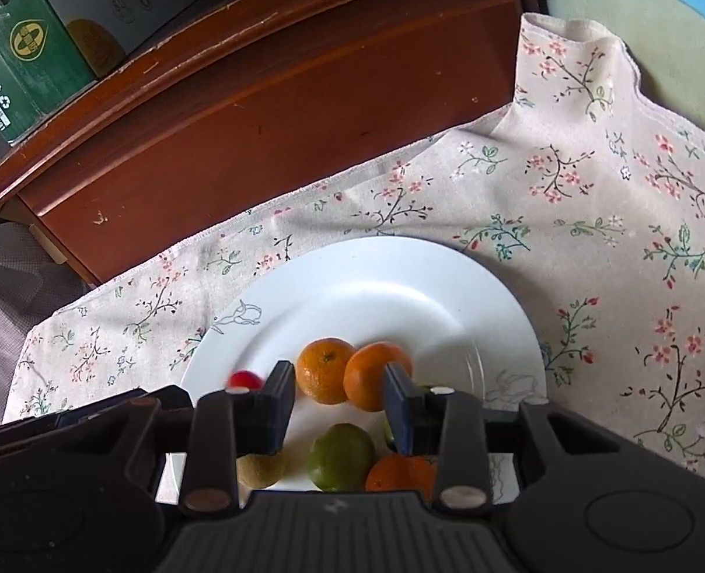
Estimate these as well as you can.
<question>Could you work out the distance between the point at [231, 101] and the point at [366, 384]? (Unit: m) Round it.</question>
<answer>0.21 m</answer>
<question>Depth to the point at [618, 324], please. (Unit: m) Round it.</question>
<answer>0.19 m</answer>
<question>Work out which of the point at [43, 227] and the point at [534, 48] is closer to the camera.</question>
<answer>The point at [534, 48]</answer>
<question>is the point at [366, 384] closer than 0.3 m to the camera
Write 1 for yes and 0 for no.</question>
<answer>1</answer>
